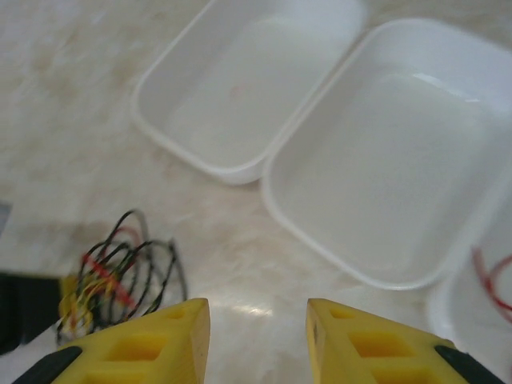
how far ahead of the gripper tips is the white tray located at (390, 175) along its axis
The white tray located at (390, 175): 22.4 cm.
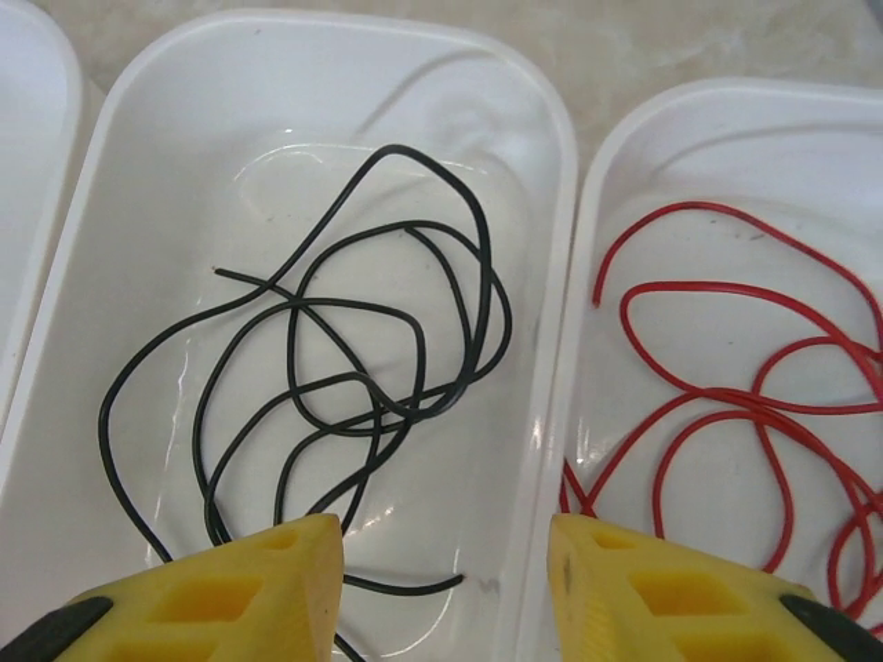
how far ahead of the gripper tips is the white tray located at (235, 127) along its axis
The white tray located at (235, 127): 17.5 cm.
